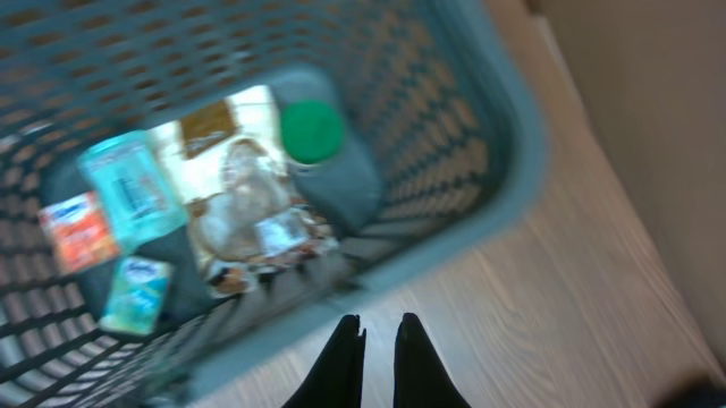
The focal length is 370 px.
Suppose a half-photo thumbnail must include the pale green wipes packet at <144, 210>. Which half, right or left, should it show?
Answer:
left
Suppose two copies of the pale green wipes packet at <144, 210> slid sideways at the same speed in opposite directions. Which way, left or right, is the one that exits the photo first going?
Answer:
left
